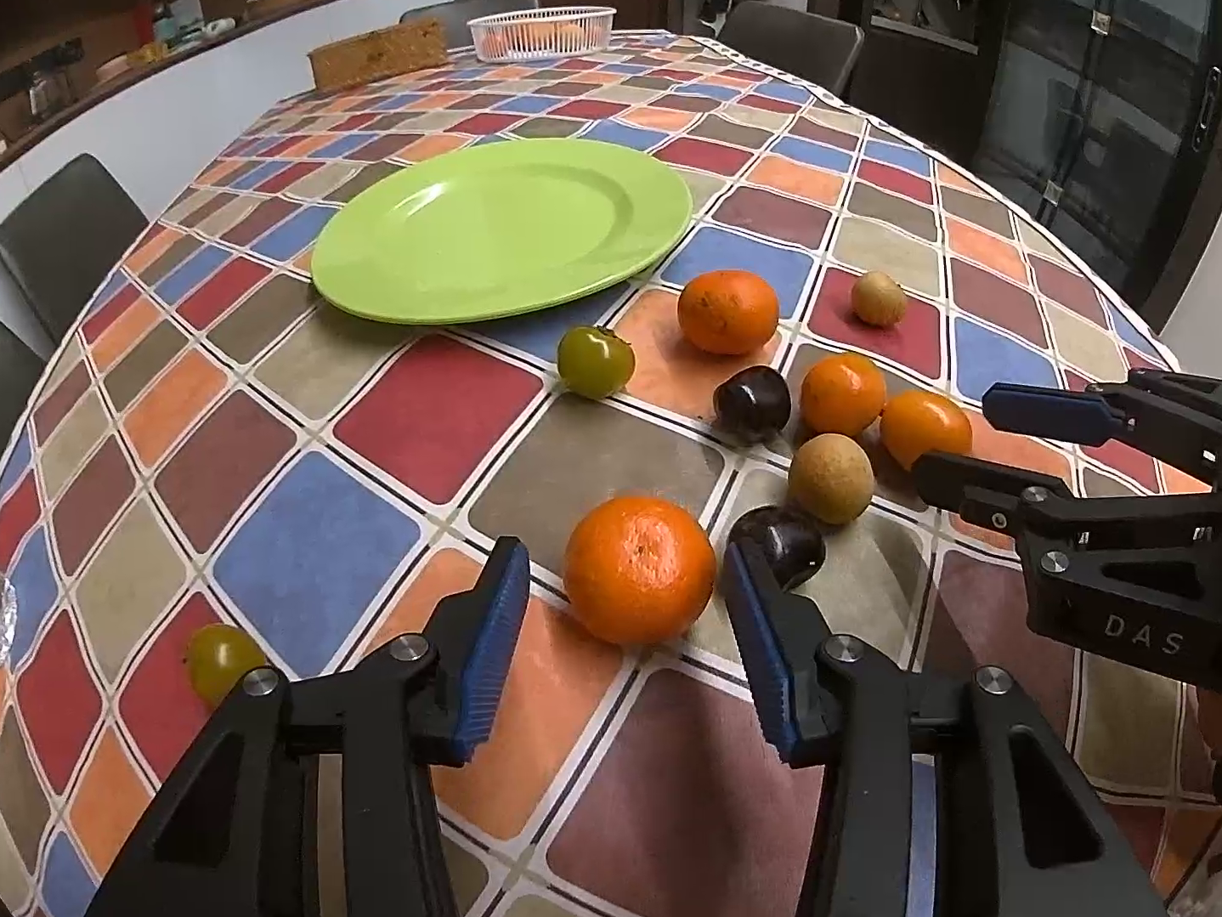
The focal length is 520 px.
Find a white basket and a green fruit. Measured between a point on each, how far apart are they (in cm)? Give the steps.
White basket: pixel (539, 32), depth ≈ 65.9 cm
Green fruit: pixel (596, 363), depth ≈ 18.6 cm
Difference in the image plane ≈ 60.6 cm
Depth difference = 65.9 - 18.6 = 47.3 cm
Distance = sqrt(difference in the image plane^2 + depth difference^2) = sqrt(60.6^2 + 47.3^2) = 76.9 cm
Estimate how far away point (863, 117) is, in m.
0.499
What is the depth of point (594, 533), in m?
0.129
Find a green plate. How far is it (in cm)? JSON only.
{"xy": [501, 229], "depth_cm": 28.3}
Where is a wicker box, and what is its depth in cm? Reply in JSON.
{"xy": [416, 44], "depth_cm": 70.1}
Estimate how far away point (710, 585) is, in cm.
13.0
